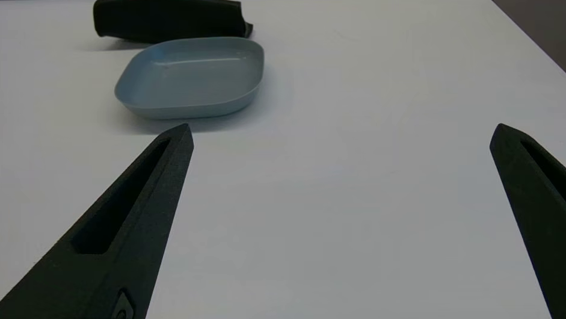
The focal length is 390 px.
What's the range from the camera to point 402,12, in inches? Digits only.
22.2
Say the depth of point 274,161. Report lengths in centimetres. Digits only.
36.2
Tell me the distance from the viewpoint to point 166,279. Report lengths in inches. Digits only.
11.3
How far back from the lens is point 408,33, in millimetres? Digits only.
517
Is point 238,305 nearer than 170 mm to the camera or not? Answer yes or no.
no
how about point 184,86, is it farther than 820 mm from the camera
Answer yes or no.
no
